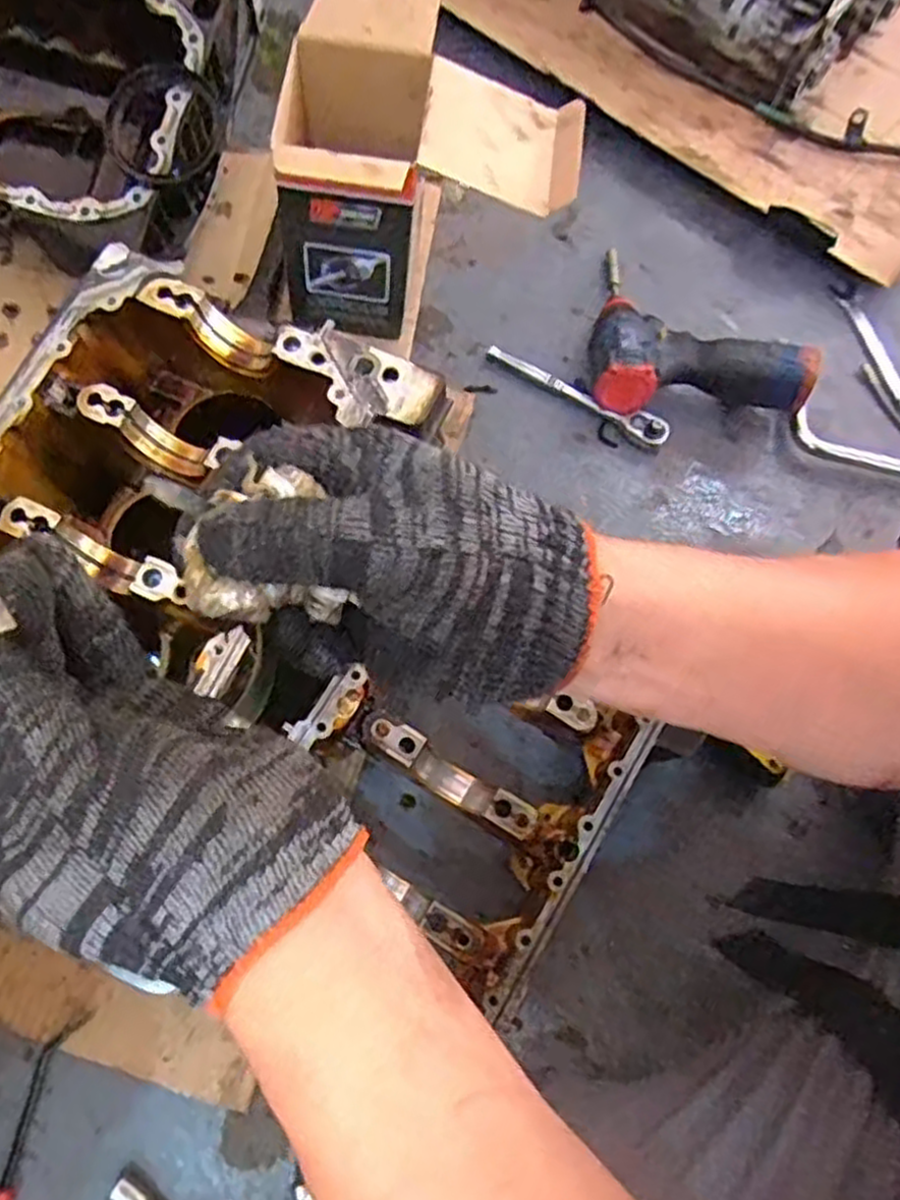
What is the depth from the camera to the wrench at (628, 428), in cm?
76.9
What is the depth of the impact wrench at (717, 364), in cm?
76.8
